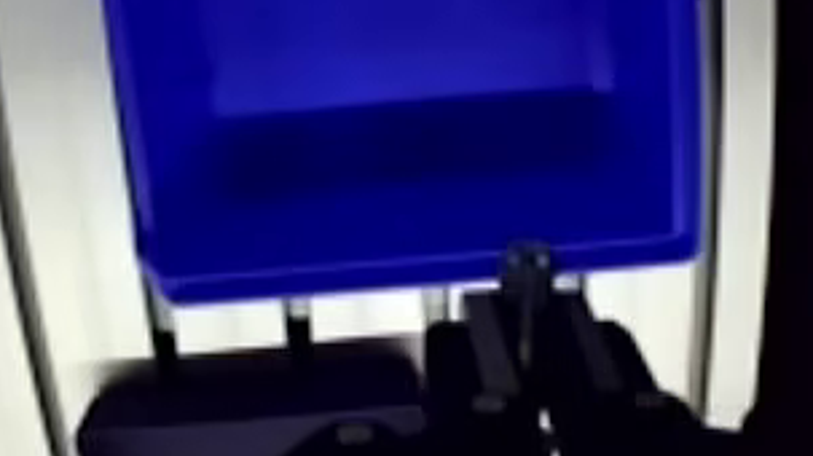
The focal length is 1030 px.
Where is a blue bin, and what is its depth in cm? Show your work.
Location: (406, 73)
Edges: (124, 123), (699, 72)
Span in pixels = √((699 − 124)² + (123 − 72)²) = 577 px
Physical span ≈ 17.0 cm
Depth = focal length × physical span / span in pixels = 1030 × 17.0 / 577 = 30.3 cm
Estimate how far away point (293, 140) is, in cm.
34.0
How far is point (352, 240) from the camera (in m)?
0.30
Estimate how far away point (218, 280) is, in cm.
28.9
